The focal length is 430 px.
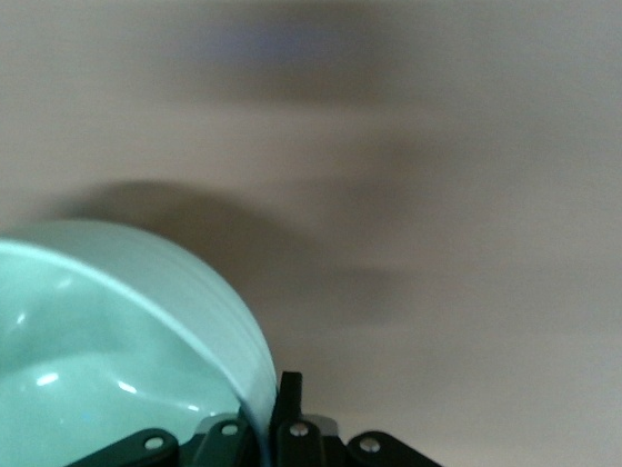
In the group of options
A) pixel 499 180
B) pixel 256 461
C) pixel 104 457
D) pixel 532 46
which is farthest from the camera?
pixel 499 180

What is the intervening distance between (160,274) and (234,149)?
0.212 ft

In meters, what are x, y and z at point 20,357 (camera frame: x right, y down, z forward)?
(-0.116, 0.049, 0.167)

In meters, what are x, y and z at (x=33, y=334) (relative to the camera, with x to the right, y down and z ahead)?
(-0.111, 0.040, 0.169)

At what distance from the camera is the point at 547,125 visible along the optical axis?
16.1 cm

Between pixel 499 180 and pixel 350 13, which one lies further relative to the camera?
pixel 499 180

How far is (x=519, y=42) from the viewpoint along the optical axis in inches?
5.80

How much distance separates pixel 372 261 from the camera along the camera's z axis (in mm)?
190

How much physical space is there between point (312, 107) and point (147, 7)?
0.064 metres

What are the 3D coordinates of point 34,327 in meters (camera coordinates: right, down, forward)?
(-0.111, 0.038, 0.169)

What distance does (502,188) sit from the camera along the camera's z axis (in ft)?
0.568

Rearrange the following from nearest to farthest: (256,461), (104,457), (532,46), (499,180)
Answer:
1. (104,457)
2. (256,461)
3. (532,46)
4. (499,180)

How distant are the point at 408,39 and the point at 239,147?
0.235ft

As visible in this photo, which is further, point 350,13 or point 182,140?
point 182,140

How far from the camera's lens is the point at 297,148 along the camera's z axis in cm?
16.6

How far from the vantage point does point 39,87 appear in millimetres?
156

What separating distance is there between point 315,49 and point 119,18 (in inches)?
2.65

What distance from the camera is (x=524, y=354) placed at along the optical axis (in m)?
0.216

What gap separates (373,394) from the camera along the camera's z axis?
0.232 meters

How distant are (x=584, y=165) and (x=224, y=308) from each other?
14.7 centimetres

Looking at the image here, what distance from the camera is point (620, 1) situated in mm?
141

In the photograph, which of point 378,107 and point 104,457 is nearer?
point 104,457

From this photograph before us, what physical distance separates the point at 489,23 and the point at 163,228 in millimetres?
146
